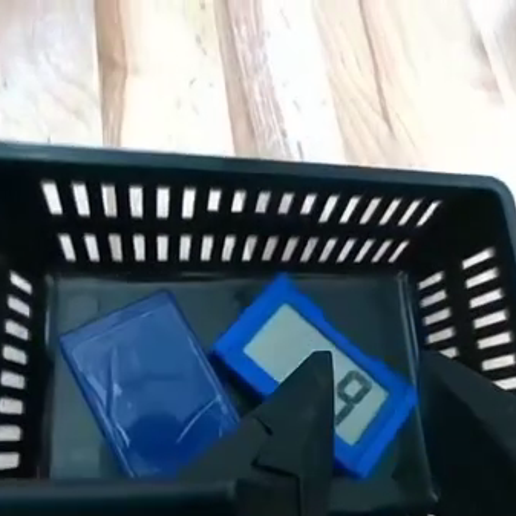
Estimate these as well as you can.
Q1. If a detector's box for the digit display at x=287, y=339 landed squarely on the blue rectangle at x=158, y=400, is the box displaced to the left or right of where it belongs? Format: JSON
A1. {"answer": "left"}

Q2. Suppose the blue rectangle at x=158, y=400 and the digit display at x=287, y=339 swapped positions. From the camera's view, which side of the blue rectangle at x=158, y=400 would the digit display at x=287, y=339 sit on, left or right? Format: JSON
A2. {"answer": "left"}

